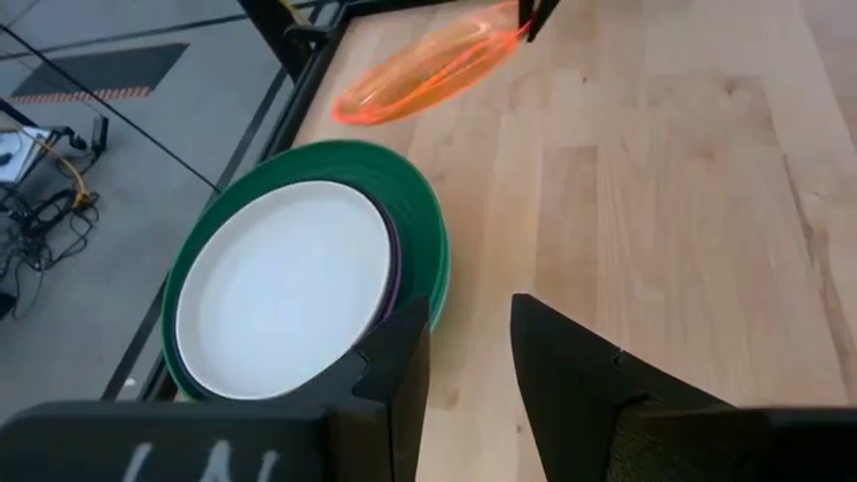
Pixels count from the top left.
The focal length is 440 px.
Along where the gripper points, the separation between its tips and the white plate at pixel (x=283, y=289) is 22.6 centimeters.
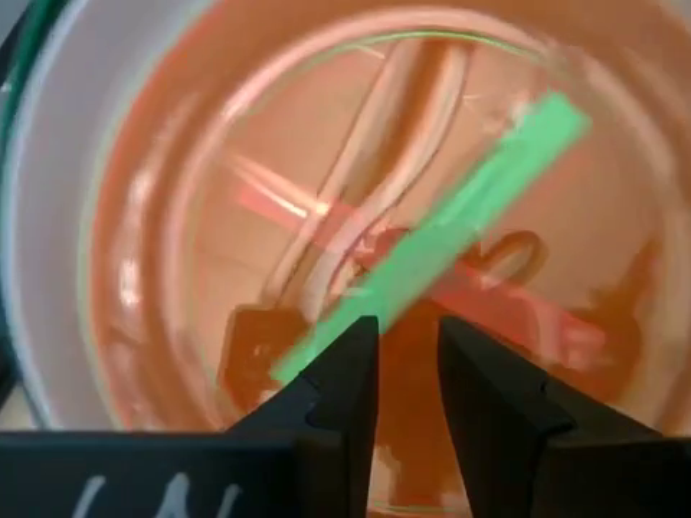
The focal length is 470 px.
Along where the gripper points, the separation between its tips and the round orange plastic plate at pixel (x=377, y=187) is 1.6 centimeters.
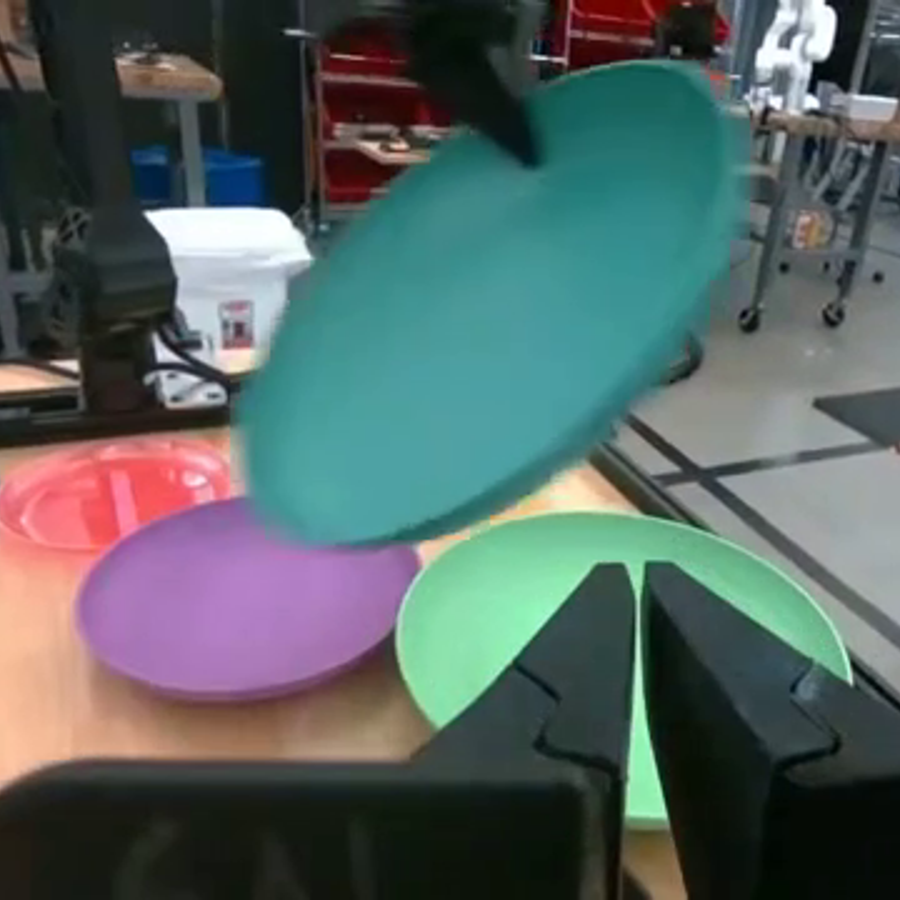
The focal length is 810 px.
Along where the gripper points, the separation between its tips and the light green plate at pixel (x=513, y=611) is 32.3 centimeters.
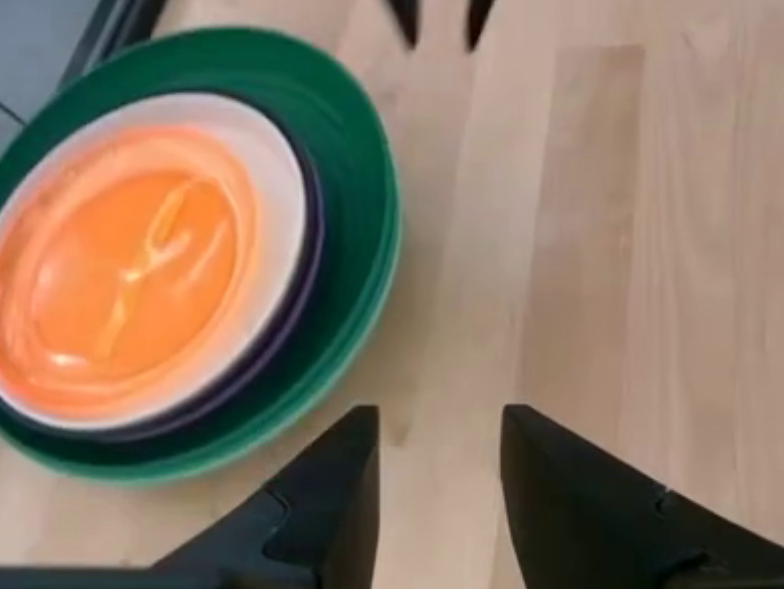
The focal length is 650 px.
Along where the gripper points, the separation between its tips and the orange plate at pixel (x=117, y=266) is 23.2 centimeters.
